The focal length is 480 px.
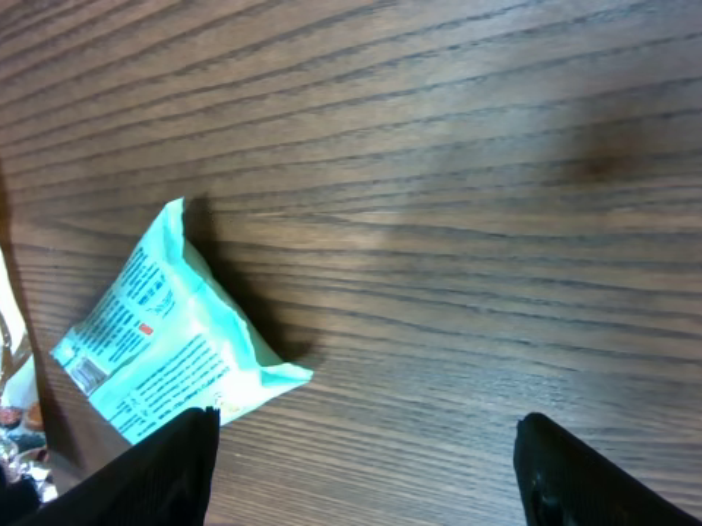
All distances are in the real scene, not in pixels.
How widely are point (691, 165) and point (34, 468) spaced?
1.077ft

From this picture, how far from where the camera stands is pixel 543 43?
0.398 feet

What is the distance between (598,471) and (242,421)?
0.178m

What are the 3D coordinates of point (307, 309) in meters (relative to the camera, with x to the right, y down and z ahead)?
(-0.016, 0.017, 0.180)

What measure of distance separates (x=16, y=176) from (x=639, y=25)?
0.804ft

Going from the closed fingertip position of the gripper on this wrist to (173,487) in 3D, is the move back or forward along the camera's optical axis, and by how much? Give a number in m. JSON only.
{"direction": "back", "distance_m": 0.017}

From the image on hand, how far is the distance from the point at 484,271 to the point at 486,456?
2.89 inches

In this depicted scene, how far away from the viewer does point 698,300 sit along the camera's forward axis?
0.420 feet

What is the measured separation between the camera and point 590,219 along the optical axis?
0.432 ft

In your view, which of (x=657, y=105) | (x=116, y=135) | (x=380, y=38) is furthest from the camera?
(x=116, y=135)

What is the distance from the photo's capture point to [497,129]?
13.3cm

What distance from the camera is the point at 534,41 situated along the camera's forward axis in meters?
0.122

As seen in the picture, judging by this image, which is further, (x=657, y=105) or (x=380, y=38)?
(x=380, y=38)

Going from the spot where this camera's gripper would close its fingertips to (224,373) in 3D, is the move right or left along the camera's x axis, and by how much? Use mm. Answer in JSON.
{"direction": "left", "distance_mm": 48}

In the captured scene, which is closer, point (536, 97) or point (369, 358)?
point (536, 97)

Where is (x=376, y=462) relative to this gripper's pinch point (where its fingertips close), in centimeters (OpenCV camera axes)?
(0.7, 4.8, 10.0)

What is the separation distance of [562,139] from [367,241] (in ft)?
0.222

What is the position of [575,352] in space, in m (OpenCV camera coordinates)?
(0.071, 0.028, 0.147)

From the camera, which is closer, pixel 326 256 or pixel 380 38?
pixel 380 38

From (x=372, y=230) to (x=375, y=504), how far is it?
12.3 cm

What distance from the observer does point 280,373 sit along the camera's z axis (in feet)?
0.556

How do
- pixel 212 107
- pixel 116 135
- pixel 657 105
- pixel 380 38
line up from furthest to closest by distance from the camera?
pixel 116 135
pixel 212 107
pixel 380 38
pixel 657 105

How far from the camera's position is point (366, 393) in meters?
0.184

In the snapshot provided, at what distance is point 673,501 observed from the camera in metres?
0.151

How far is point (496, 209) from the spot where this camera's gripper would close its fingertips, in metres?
0.079

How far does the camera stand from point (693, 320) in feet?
0.427

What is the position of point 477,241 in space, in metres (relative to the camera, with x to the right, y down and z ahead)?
(0.040, -0.007, 0.147)
